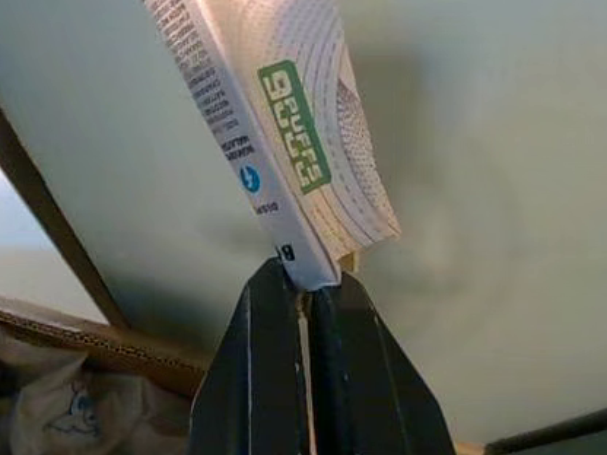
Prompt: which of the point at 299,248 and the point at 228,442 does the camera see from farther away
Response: point at 299,248

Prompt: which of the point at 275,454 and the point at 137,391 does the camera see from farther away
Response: point at 137,391

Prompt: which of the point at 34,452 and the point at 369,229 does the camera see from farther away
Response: point at 34,452

